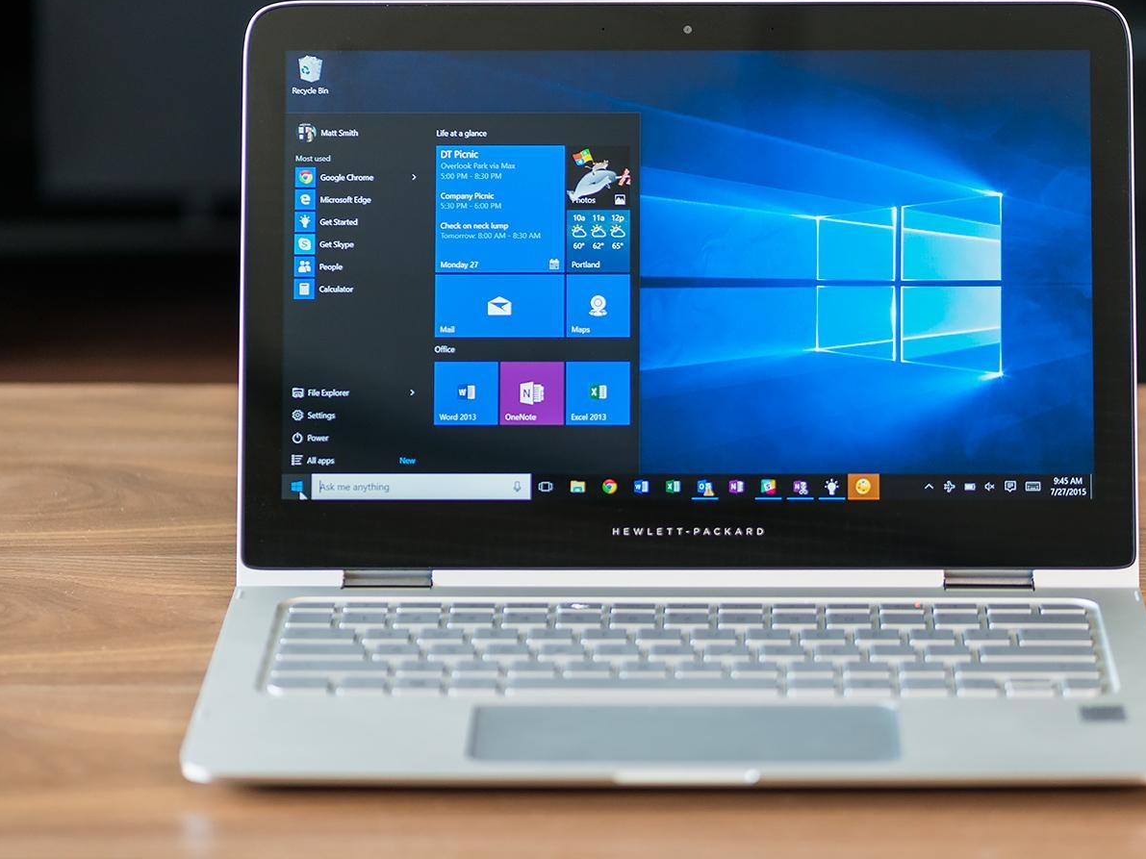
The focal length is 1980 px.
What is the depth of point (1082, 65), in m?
0.729
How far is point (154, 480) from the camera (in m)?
0.833
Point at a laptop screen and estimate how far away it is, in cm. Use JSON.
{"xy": [689, 280], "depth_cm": 73.2}
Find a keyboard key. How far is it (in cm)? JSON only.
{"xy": [645, 686], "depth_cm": 65.6}
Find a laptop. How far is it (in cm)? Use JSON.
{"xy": [686, 397], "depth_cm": 72.9}
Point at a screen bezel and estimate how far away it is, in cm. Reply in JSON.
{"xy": [593, 520], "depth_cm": 72.4}
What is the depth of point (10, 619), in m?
0.714
